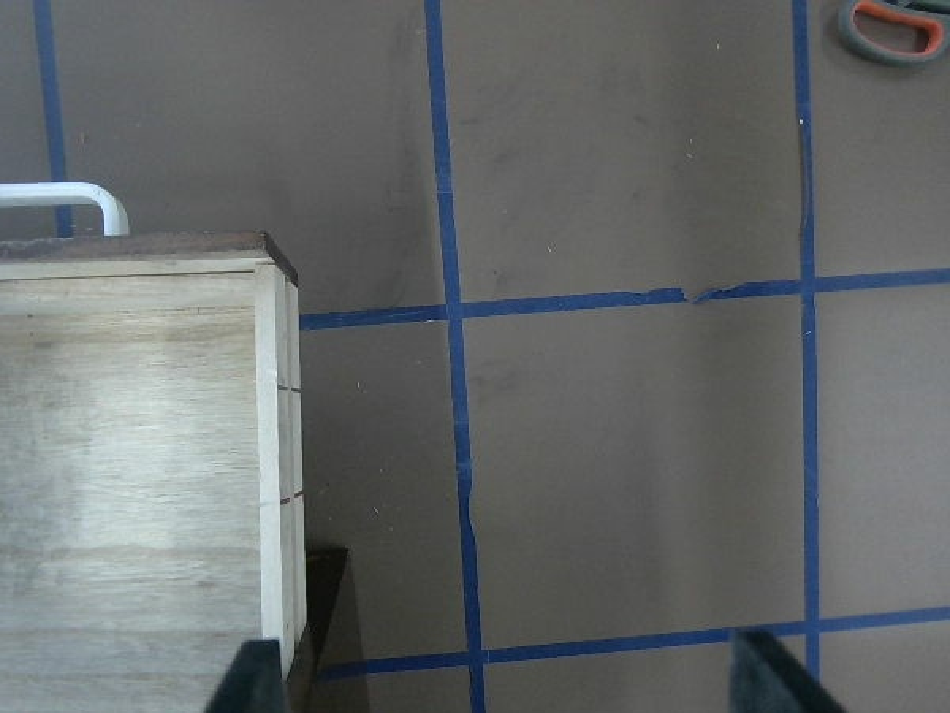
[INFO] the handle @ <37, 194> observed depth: 34.3 centimetres
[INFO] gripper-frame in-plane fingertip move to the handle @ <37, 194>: 20.5 centimetres left, 12.7 centimetres up
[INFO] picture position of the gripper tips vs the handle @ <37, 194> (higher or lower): lower
